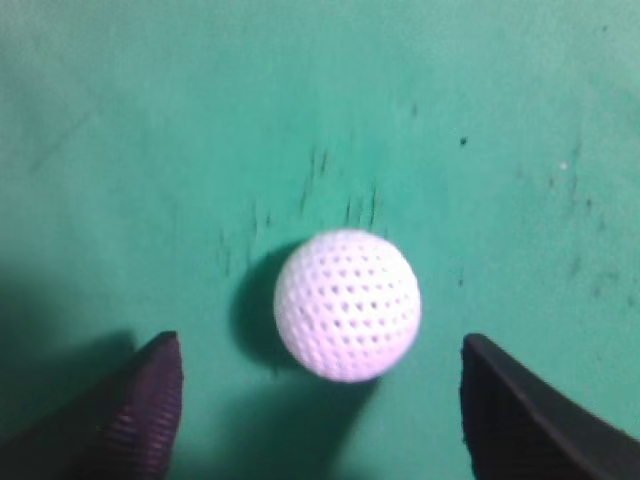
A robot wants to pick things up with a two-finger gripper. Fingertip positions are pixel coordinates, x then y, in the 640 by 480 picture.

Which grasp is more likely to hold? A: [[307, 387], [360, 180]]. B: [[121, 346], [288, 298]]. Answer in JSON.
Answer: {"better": "A", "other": "finger_hits_object"}

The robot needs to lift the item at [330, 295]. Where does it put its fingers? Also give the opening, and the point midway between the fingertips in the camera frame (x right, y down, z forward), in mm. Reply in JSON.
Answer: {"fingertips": [[241, 305], [449, 278]], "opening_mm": 65, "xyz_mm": [7, 22, 151]}

